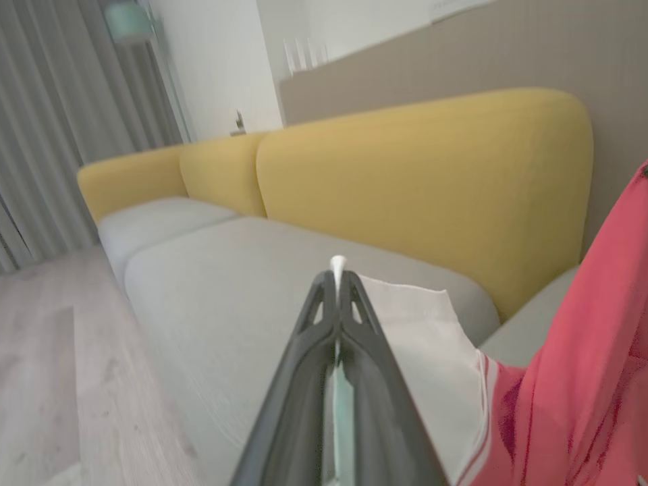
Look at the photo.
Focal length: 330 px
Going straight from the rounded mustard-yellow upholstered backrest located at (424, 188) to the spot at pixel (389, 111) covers 11.4 in.
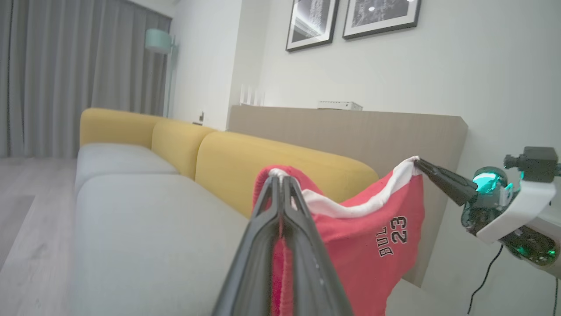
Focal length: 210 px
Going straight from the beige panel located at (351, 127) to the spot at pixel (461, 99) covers 19.1 in.
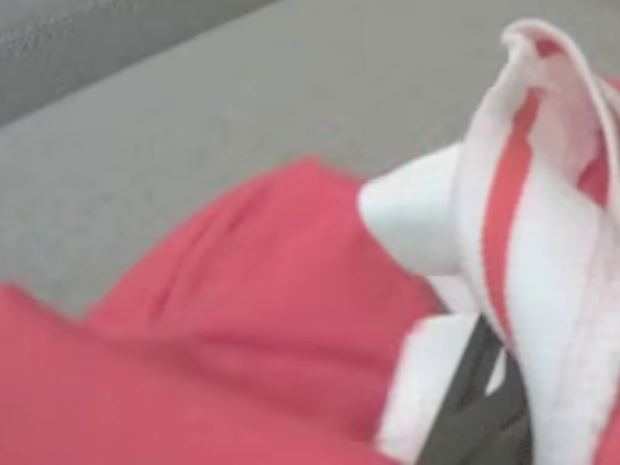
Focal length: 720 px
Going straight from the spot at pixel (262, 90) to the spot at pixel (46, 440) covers 5.6 in.
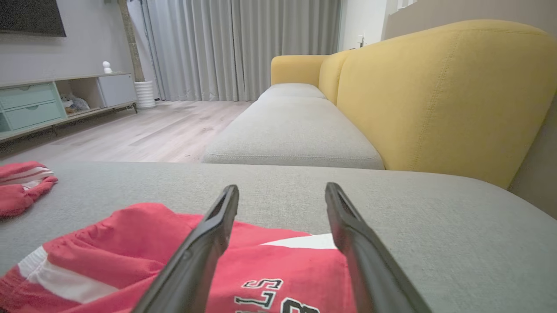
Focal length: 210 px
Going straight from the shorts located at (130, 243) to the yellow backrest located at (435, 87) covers 24.6 in.
